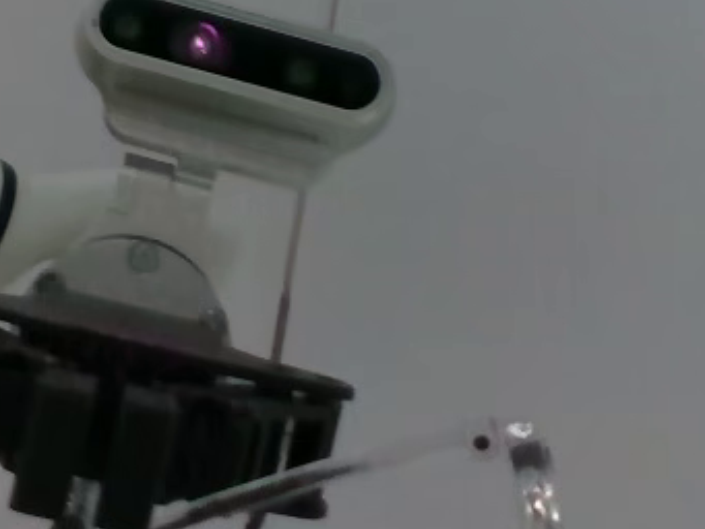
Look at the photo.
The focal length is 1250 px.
How far away from the viewer does point x=402, y=271 sit? In metres, please.
0.757 m
What's the distance from my viewpoint to point x=87, y=284? In metres, please.
0.384 m
How far into the scene is point x=85, y=104, counting from the camera? In metres, please.
0.713 m
Say whether point x=354, y=370 is located less than 0.52 m from the camera that shot this. Return a boolean.
false
what depth is point x=366, y=513 at
In metres, please.
0.781 m
Quick one: depth of point x=683, y=172? In metres, please.
0.773 m
